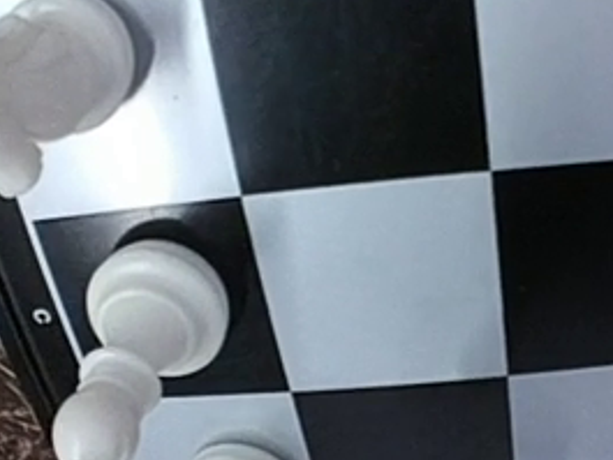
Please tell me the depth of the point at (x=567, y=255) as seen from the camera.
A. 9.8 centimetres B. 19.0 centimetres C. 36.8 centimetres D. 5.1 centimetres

A.

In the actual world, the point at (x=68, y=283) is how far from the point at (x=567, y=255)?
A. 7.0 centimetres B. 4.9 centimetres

A.

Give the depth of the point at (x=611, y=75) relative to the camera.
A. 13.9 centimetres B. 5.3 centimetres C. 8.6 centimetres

C.

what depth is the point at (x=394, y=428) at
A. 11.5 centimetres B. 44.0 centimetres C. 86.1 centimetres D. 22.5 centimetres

A.

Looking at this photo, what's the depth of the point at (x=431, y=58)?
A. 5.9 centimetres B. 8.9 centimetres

B.

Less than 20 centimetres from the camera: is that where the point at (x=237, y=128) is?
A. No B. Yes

B.

